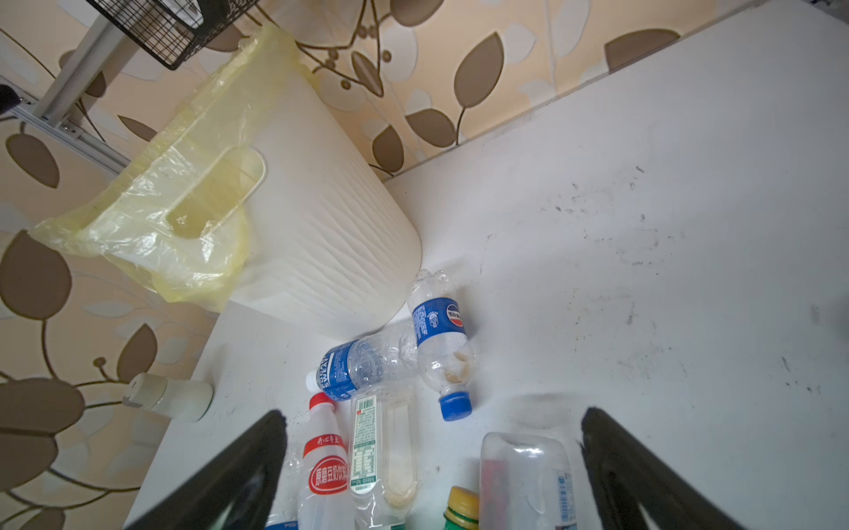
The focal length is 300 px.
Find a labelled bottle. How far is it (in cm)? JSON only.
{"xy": [369, 361], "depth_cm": 33.5}
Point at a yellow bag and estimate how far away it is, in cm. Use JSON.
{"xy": [166, 221], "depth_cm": 22.6}
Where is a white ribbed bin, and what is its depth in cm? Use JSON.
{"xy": [331, 267], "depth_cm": 33.1}
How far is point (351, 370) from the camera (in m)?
0.346
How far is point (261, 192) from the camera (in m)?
0.256
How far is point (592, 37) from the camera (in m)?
0.443
